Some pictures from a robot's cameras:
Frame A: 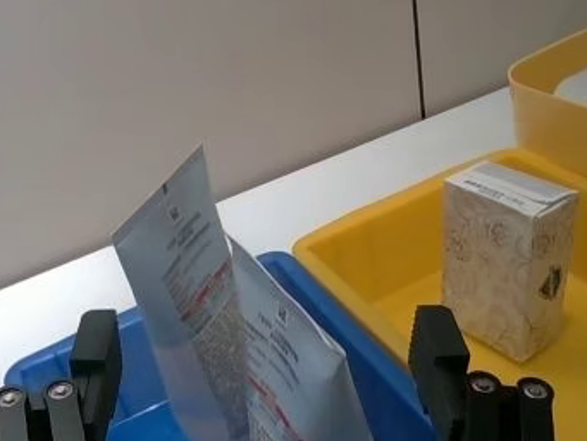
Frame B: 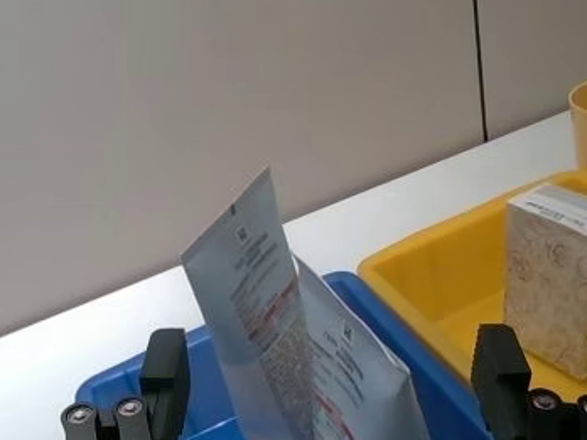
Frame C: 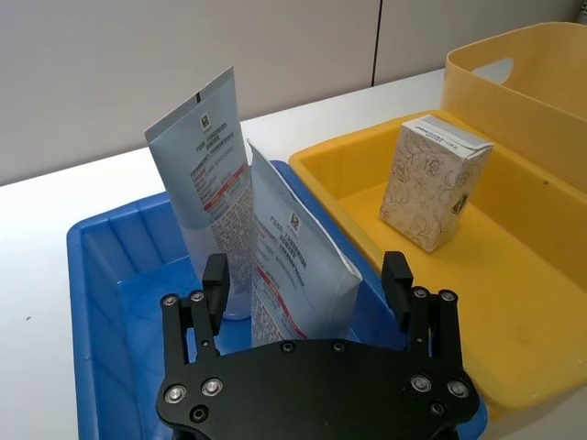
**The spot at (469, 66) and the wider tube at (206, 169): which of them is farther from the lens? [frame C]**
spot at (469, 66)

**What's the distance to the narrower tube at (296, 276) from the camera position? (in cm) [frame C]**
12.8

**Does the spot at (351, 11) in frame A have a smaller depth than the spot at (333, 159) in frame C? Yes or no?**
No

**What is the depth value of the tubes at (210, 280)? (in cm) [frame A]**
28.2

